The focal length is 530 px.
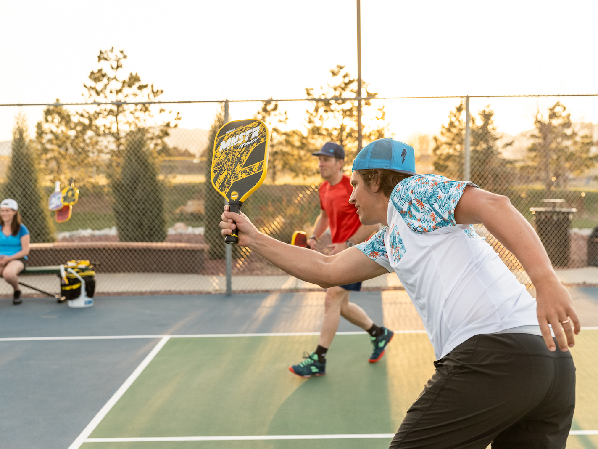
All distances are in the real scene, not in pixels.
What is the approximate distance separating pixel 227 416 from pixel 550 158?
12642mm

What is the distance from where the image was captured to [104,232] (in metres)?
14.6

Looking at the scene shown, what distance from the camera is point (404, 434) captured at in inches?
65.0

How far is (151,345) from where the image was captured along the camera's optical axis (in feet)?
17.6

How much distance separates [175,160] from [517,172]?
347 inches

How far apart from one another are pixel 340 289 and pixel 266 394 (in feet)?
3.39

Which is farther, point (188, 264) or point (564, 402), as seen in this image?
point (188, 264)

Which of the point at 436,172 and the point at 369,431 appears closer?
the point at 369,431

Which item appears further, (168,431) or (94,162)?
(94,162)

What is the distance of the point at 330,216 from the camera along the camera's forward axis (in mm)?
4766

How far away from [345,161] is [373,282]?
2.74m

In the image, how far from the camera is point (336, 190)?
4.70 metres

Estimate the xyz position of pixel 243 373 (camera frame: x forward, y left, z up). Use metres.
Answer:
(4.49, 0.47, -1.27)

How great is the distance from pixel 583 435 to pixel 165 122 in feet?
31.9

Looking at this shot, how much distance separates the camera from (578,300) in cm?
718

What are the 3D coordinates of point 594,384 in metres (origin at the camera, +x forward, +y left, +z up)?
(4.17, -2.34, -1.27)

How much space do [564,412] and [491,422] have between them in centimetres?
24

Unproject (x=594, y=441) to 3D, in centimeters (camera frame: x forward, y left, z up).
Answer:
(326, -183, -134)

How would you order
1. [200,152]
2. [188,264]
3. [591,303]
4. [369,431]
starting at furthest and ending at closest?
[200,152], [188,264], [591,303], [369,431]

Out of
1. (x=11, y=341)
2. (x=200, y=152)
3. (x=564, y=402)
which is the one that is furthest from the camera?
(x=200, y=152)

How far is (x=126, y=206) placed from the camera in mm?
10681

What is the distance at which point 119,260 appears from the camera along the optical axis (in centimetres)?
965

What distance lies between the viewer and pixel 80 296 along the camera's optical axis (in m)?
7.07
